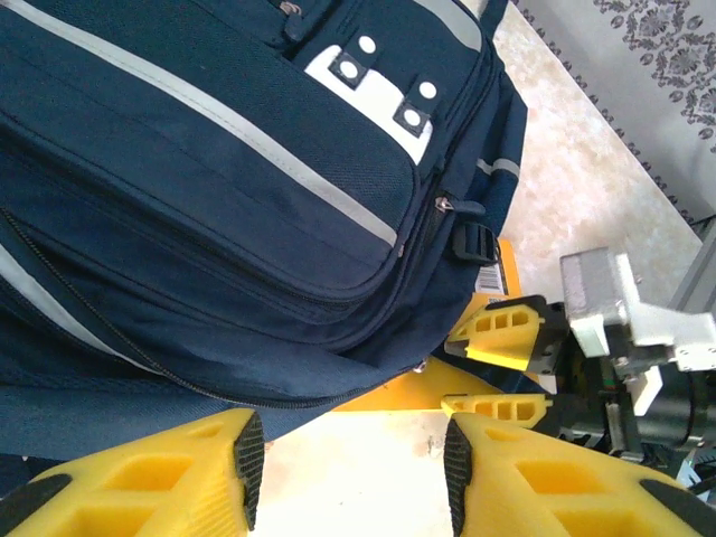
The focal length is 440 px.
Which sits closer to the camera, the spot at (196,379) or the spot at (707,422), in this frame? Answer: spot at (196,379)
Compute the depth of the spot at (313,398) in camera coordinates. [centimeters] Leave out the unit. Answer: 21
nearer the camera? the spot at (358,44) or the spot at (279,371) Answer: spot at (279,371)
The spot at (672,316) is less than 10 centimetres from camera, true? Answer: no
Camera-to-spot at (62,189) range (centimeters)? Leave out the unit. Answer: 19
